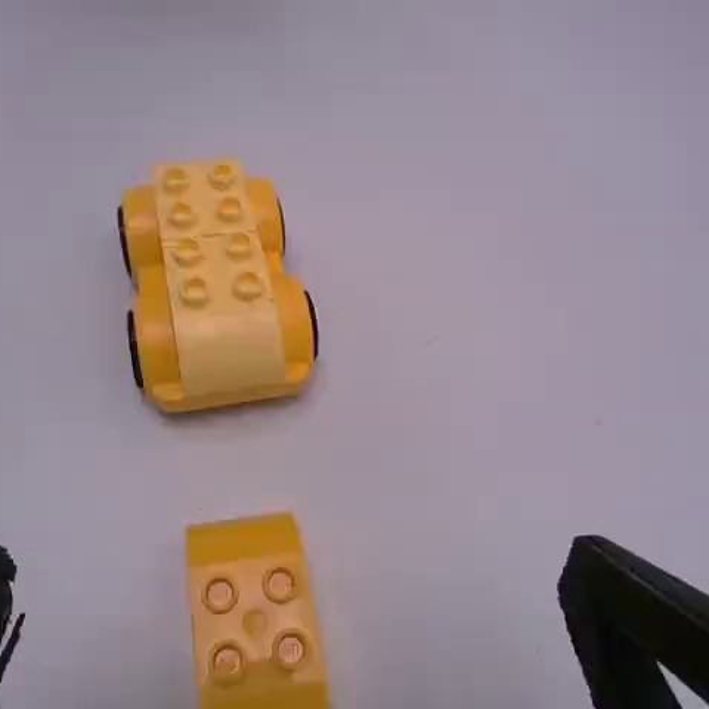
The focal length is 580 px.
From the fingertips, the distance to the yellow plastic block taxi at (220, 324) comes to 9.4 centimeters.
